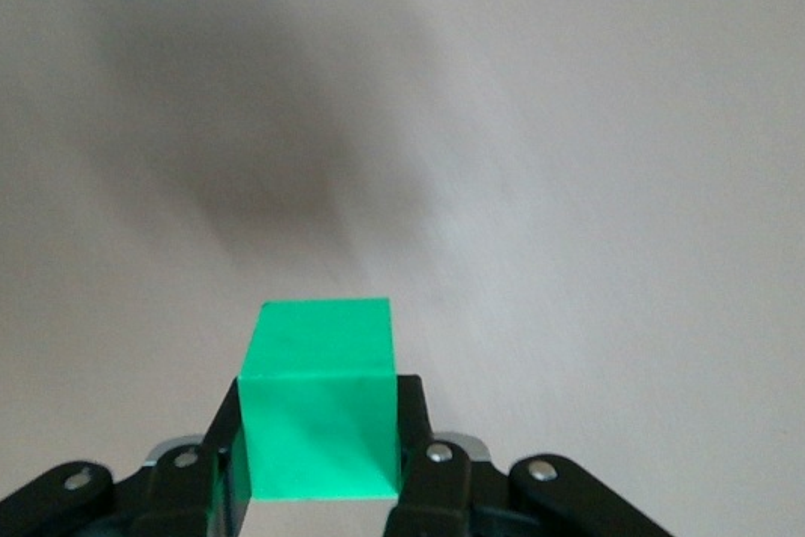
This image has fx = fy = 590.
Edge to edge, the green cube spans 34 mm.
